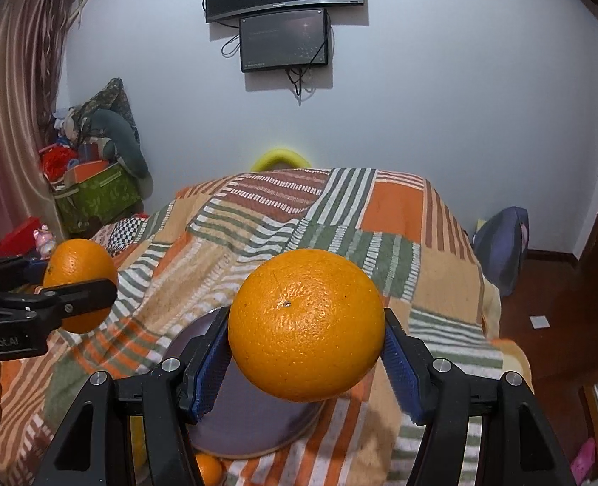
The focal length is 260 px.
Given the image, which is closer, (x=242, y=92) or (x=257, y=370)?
(x=257, y=370)

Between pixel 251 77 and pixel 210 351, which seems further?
pixel 251 77

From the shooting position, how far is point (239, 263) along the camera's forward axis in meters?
0.417

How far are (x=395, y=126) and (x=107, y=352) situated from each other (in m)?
1.246

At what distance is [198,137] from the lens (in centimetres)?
124.4

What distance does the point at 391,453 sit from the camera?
159mm

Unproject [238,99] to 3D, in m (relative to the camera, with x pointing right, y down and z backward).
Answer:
(-0.292, -0.688, -1.108)

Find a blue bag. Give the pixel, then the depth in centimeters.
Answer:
(503, 244), 96.1 centimeters

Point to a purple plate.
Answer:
[244, 414]

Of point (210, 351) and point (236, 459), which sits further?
point (236, 459)

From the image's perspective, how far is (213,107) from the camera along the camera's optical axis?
114.6cm

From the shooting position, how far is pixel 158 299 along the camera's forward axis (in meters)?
0.333

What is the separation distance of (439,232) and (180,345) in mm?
457

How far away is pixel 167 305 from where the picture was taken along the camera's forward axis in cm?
33.9

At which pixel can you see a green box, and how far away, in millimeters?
(95, 195), 1103 millimeters

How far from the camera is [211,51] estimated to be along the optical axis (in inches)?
38.58

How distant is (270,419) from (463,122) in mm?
1307

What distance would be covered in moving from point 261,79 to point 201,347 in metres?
1.251

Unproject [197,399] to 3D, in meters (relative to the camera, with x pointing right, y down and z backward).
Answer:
(-0.030, 0.045, -0.062)

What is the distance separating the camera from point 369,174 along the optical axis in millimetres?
587
